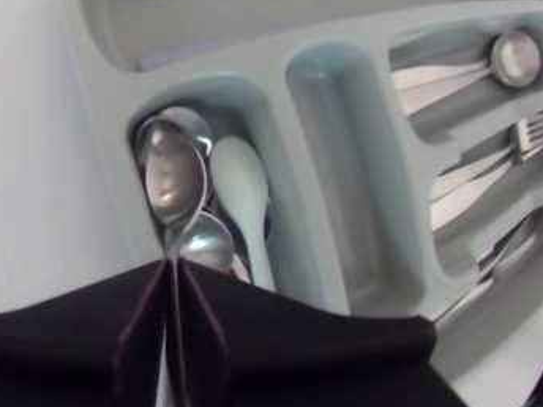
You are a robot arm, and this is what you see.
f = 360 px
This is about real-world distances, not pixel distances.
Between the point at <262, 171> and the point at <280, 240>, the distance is 31 millimetres.
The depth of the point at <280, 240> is 157 millimetres.
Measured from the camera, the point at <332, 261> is 144 millimetres away.
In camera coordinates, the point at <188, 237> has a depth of 140 millimetres.
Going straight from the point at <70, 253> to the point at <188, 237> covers 60 millimetres.
